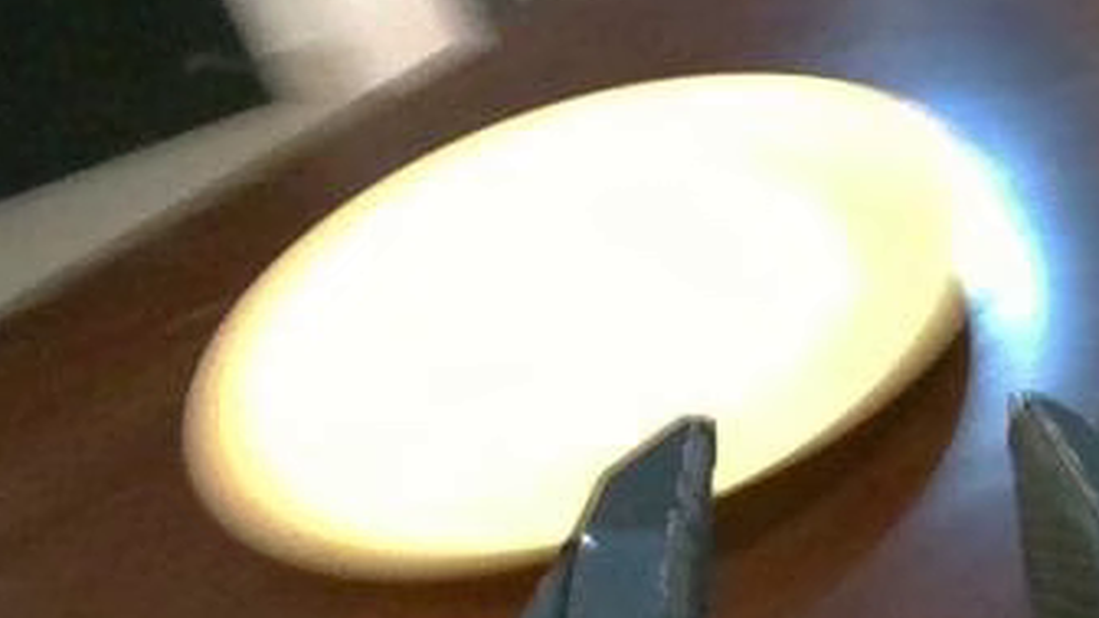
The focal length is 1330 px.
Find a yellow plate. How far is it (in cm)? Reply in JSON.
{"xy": [724, 246], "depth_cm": 37.7}
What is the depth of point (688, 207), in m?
0.40
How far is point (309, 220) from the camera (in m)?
0.46
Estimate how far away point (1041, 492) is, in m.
0.10
